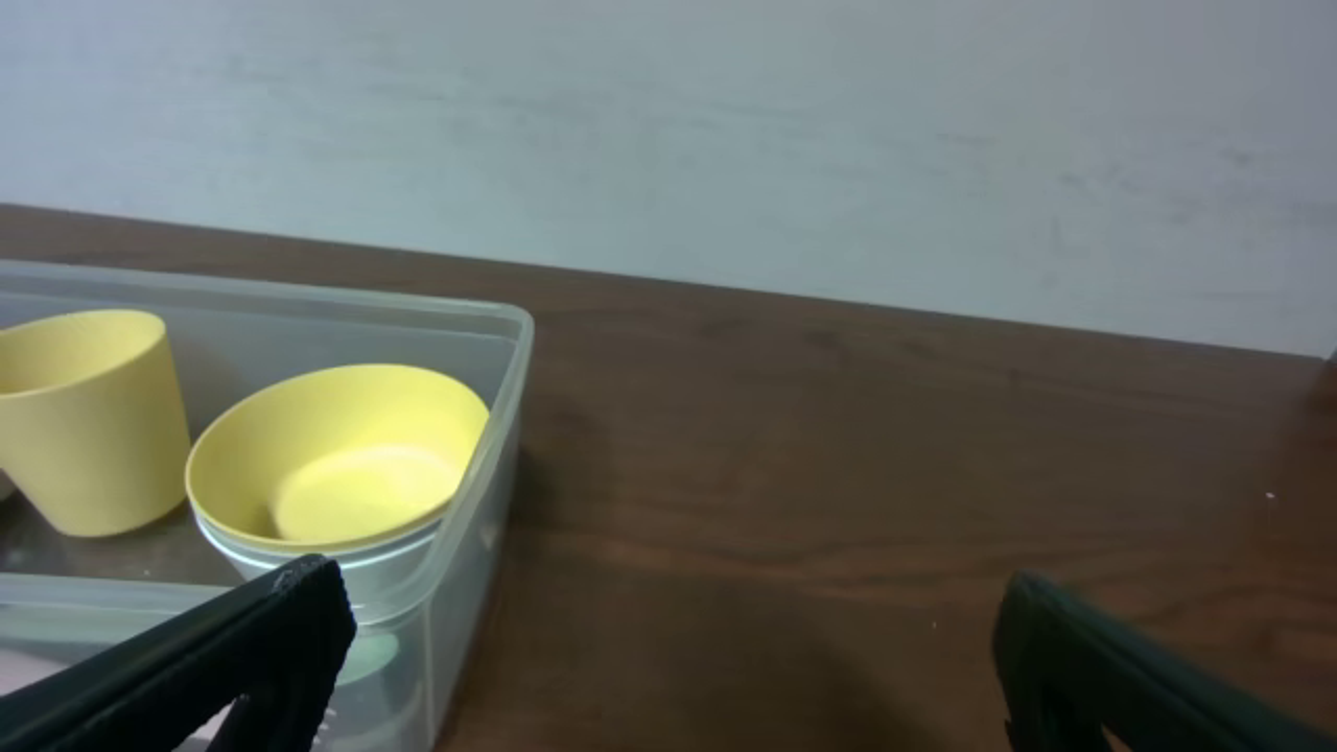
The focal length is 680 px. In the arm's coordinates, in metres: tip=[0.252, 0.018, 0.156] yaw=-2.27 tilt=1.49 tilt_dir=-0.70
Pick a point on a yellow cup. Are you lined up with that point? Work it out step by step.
Yellow cup: pixel (95, 439)
Spot straight below the gripper: below the picture
Error right in the picture: about -0.235 m
Error up in the picture: about 0.163 m
Picture right, in the arm's axes = (cos(yaw), sin(yaw)) = (cos(-2.27), sin(-2.27)) = (-0.644, -0.765)
Picture up, in the arm's axes = (-sin(yaw), cos(yaw)) = (0.765, -0.644)
Move = error right * picture right + error up * picture up = -0.235 * (-0.644, -0.765) + 0.163 * (0.765, -0.644) = (0.276, 0.075) m
New position = tip + move = (0.252, 0.018) + (0.276, 0.075) = (0.528, 0.093) m
Length of the move = sqrt(0.276^2 + 0.075^2) = 0.286 m
Lined up (within 0.02 m)? 0.286 >= 0.02, so no
